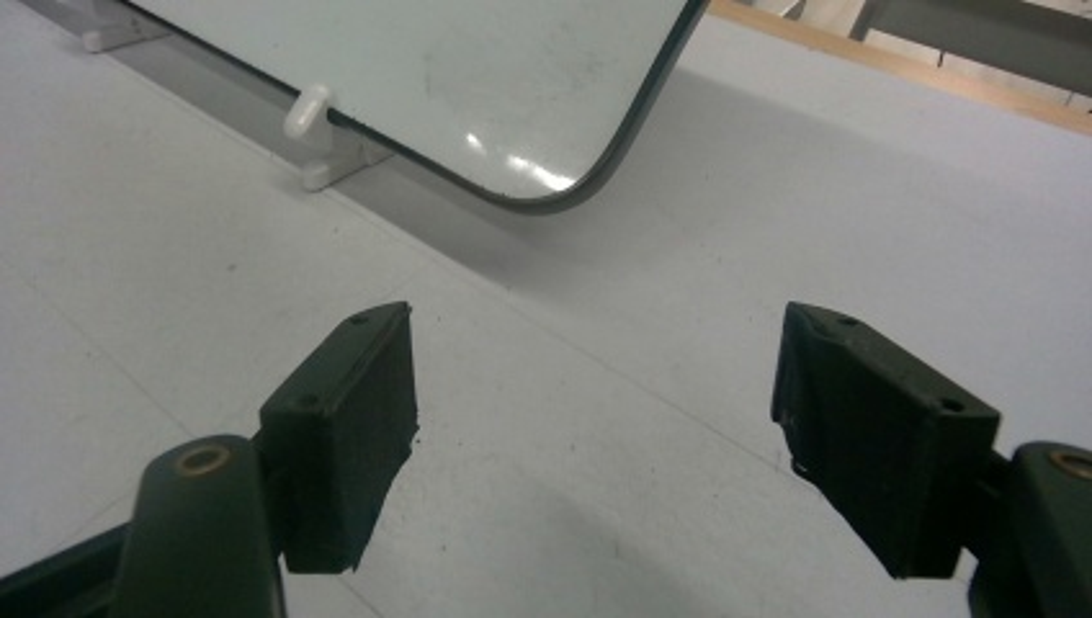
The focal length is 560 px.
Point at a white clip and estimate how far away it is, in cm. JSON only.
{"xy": [351, 150], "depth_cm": 22.6}
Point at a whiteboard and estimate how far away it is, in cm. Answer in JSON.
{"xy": [503, 83], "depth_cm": 18.7}
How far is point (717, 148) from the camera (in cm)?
26.9
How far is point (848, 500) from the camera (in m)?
0.08
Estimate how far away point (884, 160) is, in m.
0.27
